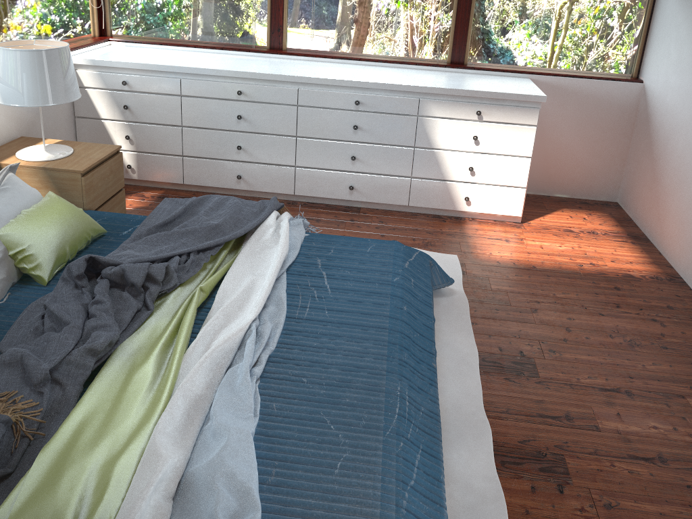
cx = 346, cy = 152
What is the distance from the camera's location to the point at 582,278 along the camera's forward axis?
10.8 ft

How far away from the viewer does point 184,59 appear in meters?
4.04

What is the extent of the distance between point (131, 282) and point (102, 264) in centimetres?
16

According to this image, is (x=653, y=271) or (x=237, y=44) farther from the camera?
(x=237, y=44)

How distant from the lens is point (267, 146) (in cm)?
393

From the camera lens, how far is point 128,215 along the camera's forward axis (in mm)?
3027

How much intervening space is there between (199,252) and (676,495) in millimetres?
1929

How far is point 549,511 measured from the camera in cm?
187

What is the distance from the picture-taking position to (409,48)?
4349 millimetres

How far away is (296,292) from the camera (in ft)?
7.98

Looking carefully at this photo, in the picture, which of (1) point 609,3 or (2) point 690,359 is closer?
(2) point 690,359

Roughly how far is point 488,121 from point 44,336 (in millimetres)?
2756

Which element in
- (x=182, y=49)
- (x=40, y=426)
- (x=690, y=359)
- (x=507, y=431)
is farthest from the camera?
(x=182, y=49)

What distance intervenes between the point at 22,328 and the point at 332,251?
131cm

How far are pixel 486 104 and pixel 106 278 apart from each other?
2.47 metres

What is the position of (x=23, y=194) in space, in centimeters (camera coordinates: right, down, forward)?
(-143, 19, 263)

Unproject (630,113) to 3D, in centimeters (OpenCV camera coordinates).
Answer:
(203, -28, 421)

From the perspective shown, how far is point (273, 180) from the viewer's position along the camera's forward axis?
158 inches

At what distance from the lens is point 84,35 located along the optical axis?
4.33 m

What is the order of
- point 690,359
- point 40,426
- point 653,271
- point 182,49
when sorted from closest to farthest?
point 40,426 < point 690,359 < point 653,271 < point 182,49

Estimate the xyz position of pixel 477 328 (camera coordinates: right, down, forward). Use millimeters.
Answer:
(621, 830, 2786)

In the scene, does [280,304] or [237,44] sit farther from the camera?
[237,44]

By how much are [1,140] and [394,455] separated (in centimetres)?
279
